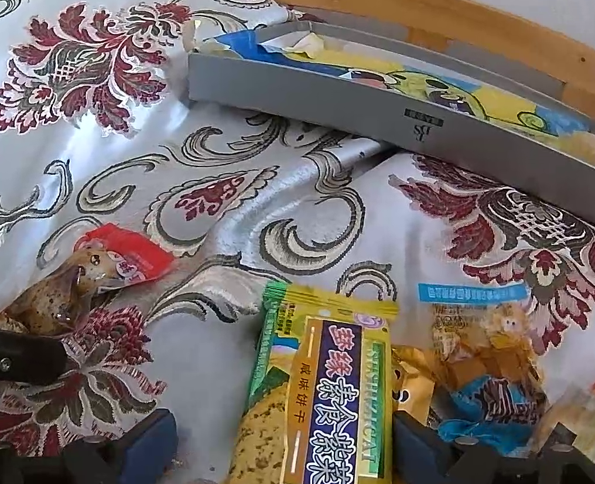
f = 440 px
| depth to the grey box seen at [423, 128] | 25.7 centimetres |
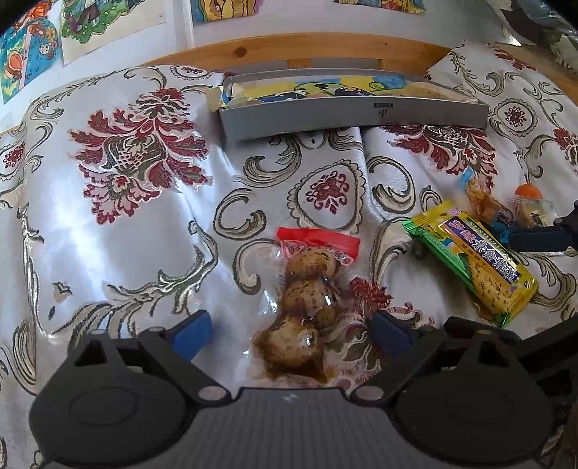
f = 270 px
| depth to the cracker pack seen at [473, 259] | 15.3 centimetres |
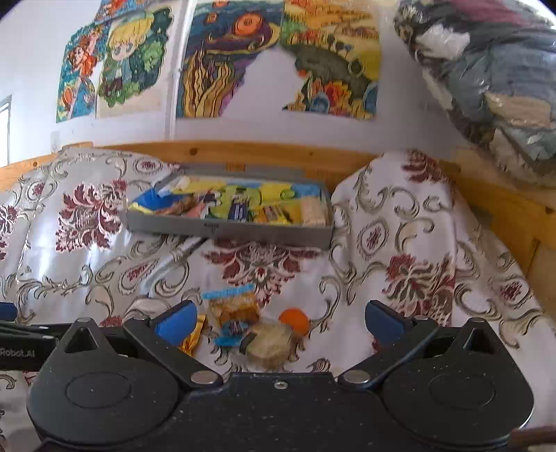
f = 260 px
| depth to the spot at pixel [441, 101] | 41.8 centimetres |
